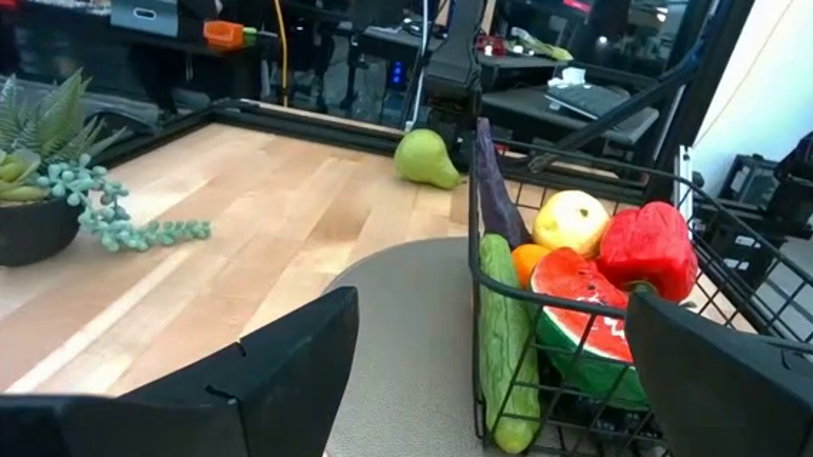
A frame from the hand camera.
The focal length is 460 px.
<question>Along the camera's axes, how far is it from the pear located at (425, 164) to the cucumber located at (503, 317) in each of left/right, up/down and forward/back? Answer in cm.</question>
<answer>7.4 cm right; 15.2 cm down; 32.5 cm back.</answer>
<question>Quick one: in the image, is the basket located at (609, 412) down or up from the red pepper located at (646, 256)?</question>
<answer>Down.</answer>
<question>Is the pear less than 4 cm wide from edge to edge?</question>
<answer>No.</answer>
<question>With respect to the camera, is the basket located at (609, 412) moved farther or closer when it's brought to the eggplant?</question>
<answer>Farther.</answer>
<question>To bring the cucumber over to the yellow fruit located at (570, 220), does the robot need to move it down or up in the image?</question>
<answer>Up.</answer>
